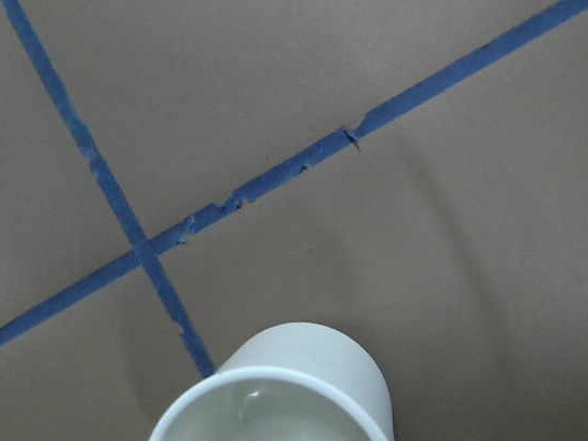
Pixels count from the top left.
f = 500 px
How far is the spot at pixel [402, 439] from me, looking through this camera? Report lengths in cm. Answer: It's roughly 25.1 centimeters from the lens.
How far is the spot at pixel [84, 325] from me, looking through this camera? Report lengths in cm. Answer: It's roughly 27.9 centimeters from the lens.
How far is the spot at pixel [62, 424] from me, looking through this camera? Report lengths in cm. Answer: It's roughly 28.4 centimeters from the lens.
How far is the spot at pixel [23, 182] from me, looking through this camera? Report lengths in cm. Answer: It's roughly 28.3 centimeters from the lens.
